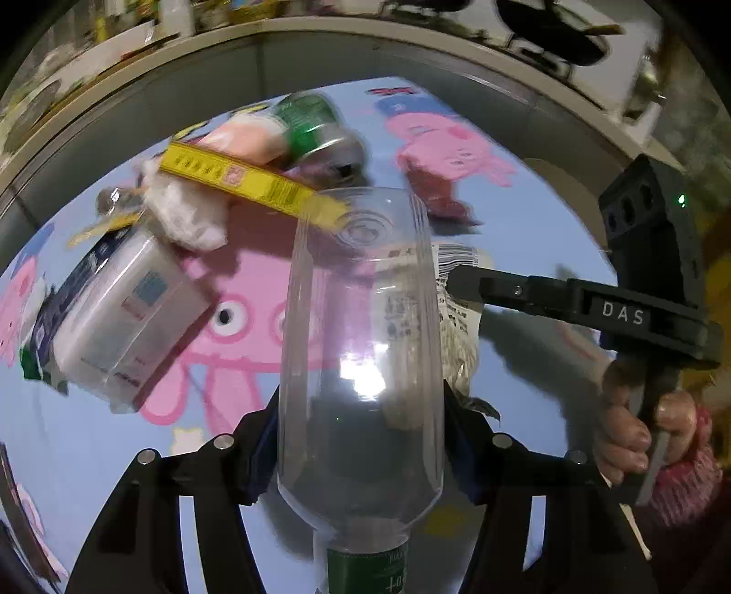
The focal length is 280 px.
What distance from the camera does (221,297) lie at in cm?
16.5

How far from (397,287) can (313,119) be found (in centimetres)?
14.3

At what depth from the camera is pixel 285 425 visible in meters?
0.080

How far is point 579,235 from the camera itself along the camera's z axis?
0.241m

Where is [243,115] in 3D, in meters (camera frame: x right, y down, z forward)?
(-0.107, -0.181, 0.192)

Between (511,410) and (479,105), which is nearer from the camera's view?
(511,410)

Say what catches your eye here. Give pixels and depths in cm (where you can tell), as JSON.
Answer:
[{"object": "yellow cardboard box", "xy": [251, 182], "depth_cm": 12.9}, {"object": "green drink can", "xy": [319, 133], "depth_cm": 15.5}, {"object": "cartoon-printed desk", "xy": [525, 220], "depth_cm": 23.6}, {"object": "clear plastic bottle", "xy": [361, 347]}, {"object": "white tissue pack", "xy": [118, 310]}]

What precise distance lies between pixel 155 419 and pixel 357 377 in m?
0.139

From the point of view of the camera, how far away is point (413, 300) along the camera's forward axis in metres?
0.094

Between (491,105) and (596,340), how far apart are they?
514mm

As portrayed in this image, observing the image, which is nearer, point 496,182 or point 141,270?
point 141,270

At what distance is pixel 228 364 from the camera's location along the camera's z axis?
0.149 m

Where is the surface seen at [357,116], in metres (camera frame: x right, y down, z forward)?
(-0.004, -0.239, 0.279)

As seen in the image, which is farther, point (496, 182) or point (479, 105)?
point (479, 105)

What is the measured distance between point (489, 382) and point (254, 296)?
0.531 feet

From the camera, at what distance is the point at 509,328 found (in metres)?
0.185

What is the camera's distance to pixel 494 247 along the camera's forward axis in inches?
8.37

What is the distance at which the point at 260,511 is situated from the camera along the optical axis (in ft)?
0.394
